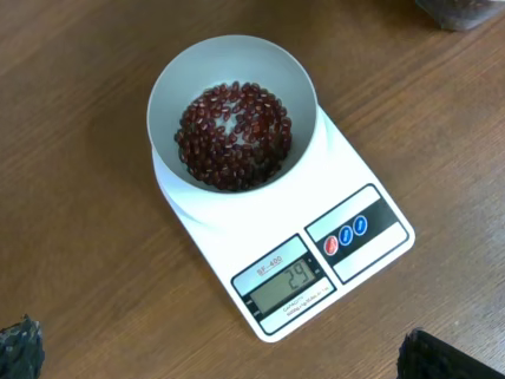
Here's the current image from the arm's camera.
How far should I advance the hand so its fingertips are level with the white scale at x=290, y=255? 193mm
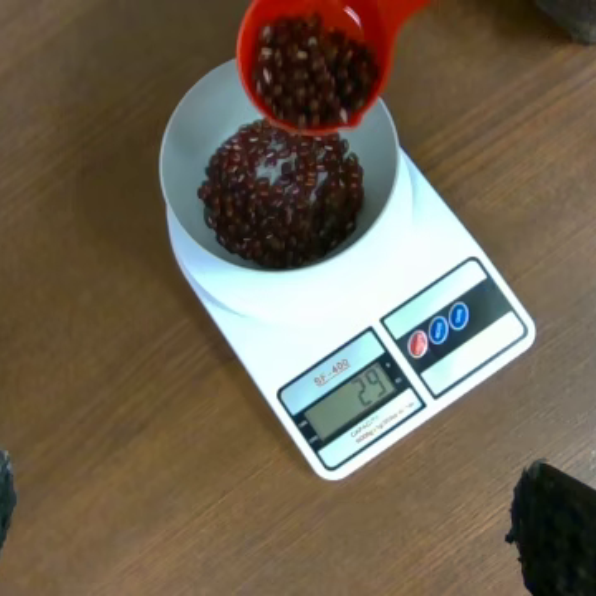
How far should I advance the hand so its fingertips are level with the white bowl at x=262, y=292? 204mm
